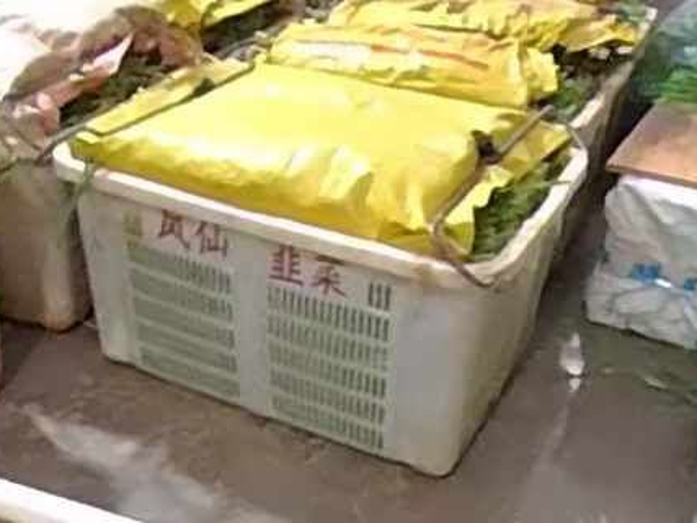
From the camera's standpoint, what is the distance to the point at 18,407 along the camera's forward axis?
1.42 meters

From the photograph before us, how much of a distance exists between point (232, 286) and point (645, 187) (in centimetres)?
74.2

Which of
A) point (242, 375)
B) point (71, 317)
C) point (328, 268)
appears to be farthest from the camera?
point (71, 317)

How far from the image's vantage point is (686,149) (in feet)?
5.54

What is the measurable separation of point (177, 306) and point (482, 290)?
0.48 m

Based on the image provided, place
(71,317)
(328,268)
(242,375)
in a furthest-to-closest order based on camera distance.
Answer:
(71,317) > (242,375) > (328,268)

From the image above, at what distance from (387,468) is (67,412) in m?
0.49

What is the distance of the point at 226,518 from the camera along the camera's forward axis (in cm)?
120.7

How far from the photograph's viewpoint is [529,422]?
56.21 inches

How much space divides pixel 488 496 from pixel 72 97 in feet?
2.89

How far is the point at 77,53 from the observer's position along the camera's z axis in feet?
5.02

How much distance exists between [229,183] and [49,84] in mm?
433

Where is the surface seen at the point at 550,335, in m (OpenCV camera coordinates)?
(0.363, 0.133, 1.668)

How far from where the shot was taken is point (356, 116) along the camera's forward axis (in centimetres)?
138.3

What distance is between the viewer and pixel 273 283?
1.25 meters

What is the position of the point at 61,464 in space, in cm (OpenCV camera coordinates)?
(-39.3, 27.8, 128.3)

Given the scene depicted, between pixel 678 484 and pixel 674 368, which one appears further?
pixel 674 368

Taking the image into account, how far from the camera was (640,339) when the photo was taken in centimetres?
171.8

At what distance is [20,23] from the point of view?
5.022ft

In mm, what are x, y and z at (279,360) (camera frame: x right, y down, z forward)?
(-96, 139, 1313)

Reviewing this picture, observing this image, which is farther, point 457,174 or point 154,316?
point 154,316

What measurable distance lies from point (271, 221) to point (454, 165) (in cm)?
24.9
